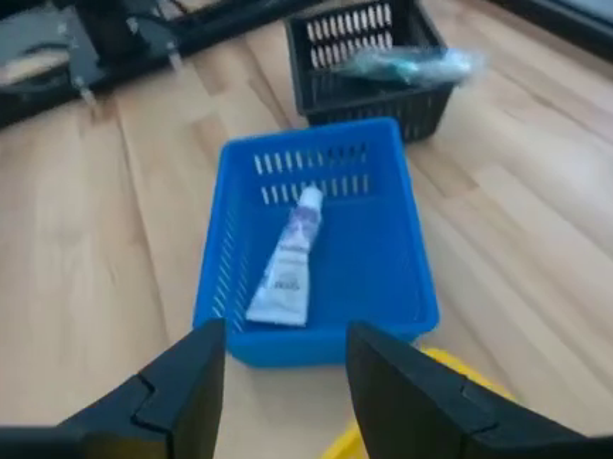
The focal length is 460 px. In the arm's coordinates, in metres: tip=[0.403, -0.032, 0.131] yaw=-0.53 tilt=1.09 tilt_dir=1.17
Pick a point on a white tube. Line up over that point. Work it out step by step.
White tube: at (285, 269)
Spot straight below the gripper: (335, 454)
Error right in the picture ≈ -0.021 m
Error up in the picture ≈ 0.122 m
Picture right, in the arm's axes = (cos(yaw), sin(yaw)) = (cos(-0.53), sin(-0.53)) = (0.863, -0.506)
Picture up, in the arm's axes = (-sin(yaw), cos(yaw)) = (0.506, 0.863)
Move = error right · picture right + error up · picture up = -0.021 · (0.863, -0.506) + 0.122 · (0.506, 0.863) = (0.044, 0.116) m
New position = tip + move = (0.403, -0.032) + (0.044, 0.116) = (0.447, 0.084) m
Distance to move = √(0.044² + 0.116²) = 0.124 m
Lined up to begin with (within 0.02 m)? 0.124 ≥ 0.02, so no
